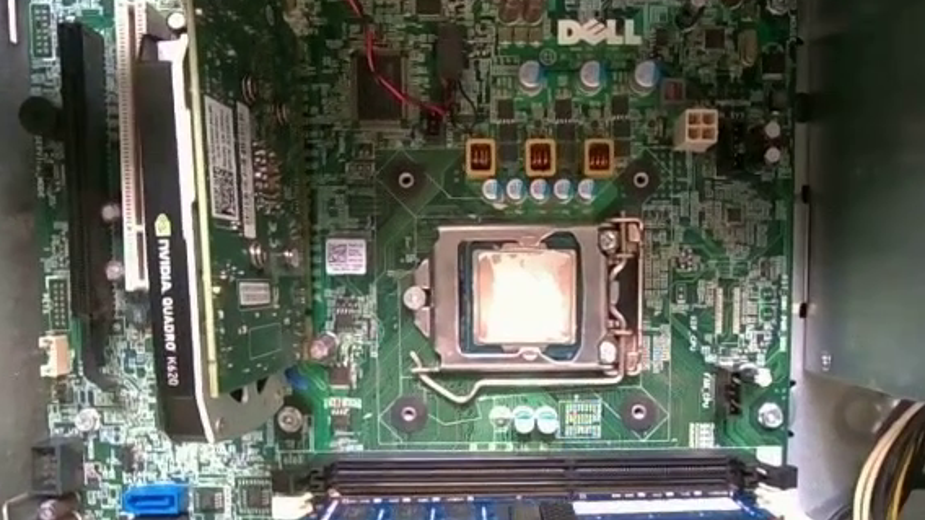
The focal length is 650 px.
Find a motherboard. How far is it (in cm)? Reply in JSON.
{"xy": [471, 214], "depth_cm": 20.6}
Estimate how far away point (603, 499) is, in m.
0.198
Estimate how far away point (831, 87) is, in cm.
20.1
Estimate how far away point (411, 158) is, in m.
0.206
